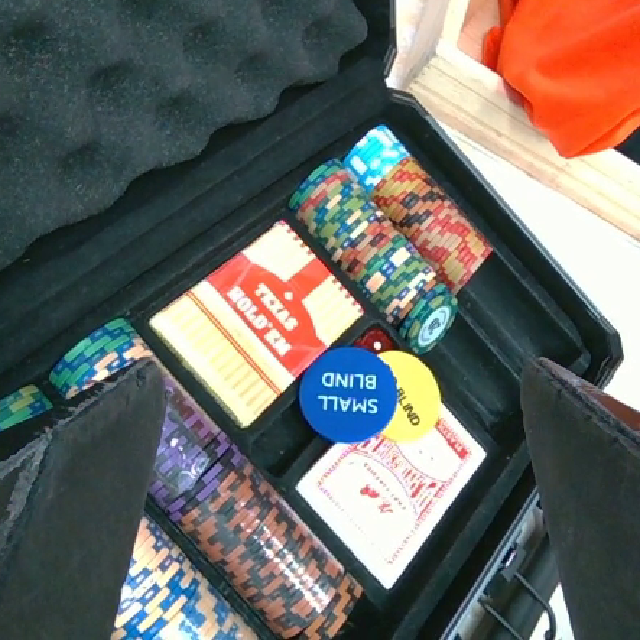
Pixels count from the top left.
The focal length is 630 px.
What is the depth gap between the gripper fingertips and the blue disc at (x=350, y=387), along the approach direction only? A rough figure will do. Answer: 8 centimeters
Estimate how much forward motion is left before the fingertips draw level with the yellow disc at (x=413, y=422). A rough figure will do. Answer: 7 centimeters
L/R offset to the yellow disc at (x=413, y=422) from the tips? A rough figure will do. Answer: 4 centimeters to the right
